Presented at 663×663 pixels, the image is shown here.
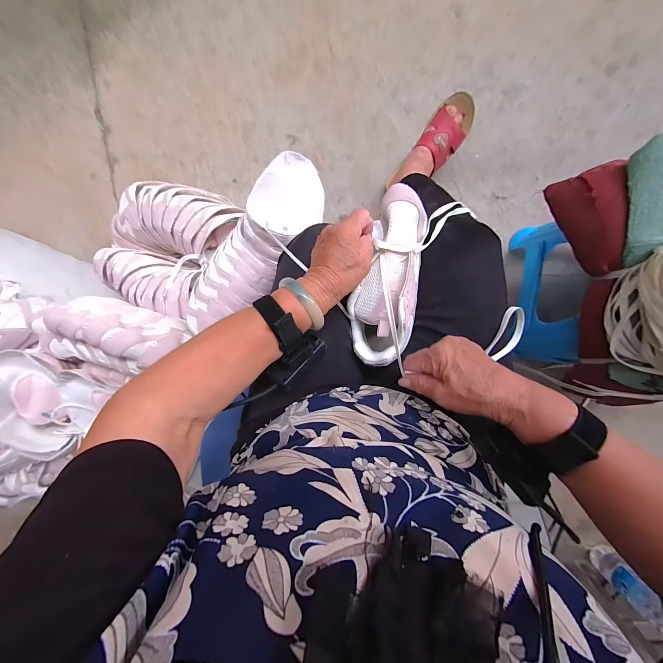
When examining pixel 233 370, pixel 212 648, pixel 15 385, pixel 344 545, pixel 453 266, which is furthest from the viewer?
pixel 15 385

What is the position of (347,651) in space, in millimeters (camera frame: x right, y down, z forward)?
(7, 150, 133)

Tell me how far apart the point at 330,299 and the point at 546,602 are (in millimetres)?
265

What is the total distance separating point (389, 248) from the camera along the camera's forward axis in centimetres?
35.2

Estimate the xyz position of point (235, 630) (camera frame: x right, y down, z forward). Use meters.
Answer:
(-0.045, 0.140, 0.132)

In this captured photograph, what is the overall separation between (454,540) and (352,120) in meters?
0.86

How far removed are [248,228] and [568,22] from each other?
876 millimetres

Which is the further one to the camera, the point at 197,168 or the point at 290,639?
the point at 197,168

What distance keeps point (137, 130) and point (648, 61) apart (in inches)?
49.12

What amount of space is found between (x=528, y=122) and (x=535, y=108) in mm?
33

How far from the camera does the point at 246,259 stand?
509 mm

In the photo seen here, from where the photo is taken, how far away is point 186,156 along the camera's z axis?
770 mm

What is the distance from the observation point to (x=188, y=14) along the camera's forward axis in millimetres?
749

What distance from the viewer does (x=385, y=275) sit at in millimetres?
354

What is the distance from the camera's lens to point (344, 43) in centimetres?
70.8

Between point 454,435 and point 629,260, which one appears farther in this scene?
point 629,260

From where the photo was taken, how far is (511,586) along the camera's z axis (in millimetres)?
171

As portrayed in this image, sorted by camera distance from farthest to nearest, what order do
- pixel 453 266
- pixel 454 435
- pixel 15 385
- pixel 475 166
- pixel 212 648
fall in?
pixel 475 166 > pixel 15 385 > pixel 453 266 > pixel 454 435 > pixel 212 648

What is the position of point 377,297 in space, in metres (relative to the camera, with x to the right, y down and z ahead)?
(0.059, -0.044, 0.366)

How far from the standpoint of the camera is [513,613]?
0.533 ft

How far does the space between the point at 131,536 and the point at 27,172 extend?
116.0cm

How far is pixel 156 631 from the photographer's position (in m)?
0.12
